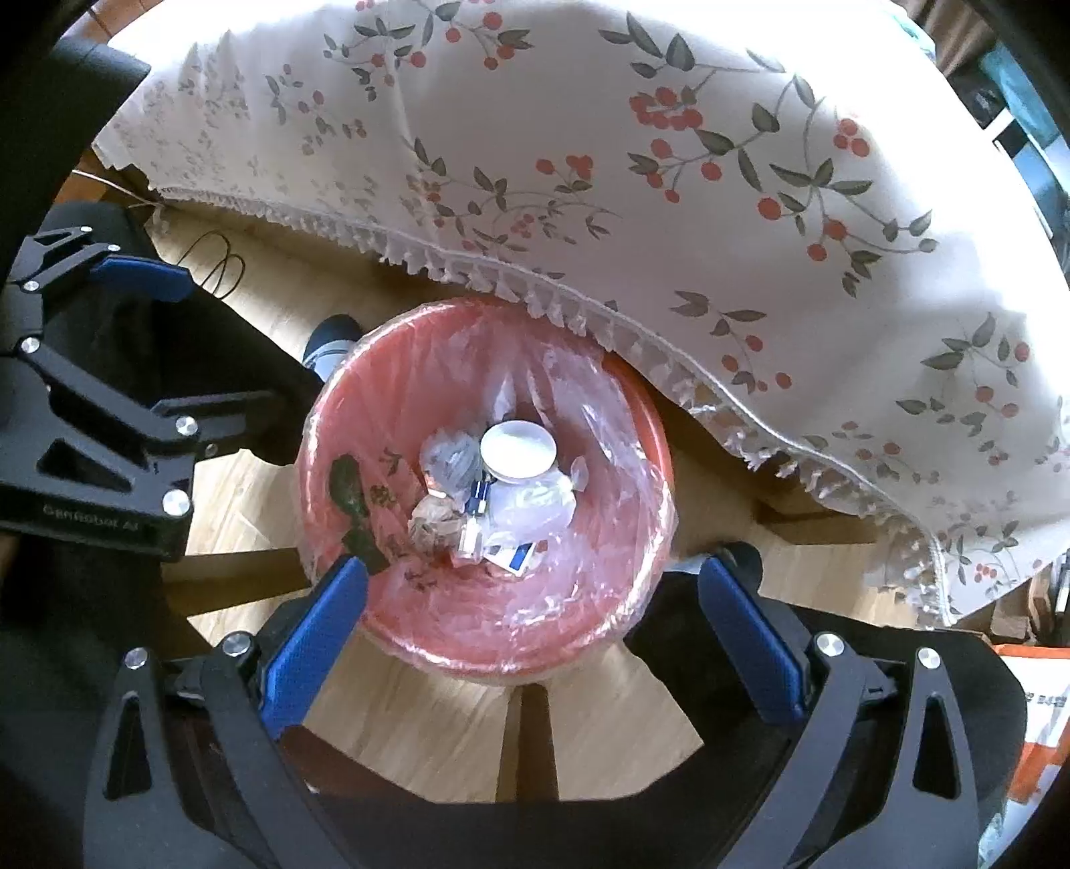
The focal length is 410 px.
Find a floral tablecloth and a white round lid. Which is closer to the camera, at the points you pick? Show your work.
Floral tablecloth: at (669, 168), depth ≈ 13.4 cm
White round lid: at (519, 452), depth ≈ 48.4 cm
Comparison: 13.4 < 48.4
Closer: floral tablecloth
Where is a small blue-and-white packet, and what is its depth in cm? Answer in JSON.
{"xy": [519, 555], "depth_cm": 51.3}
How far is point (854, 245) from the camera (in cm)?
10.7
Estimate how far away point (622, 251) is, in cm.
19.6
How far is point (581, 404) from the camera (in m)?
0.338
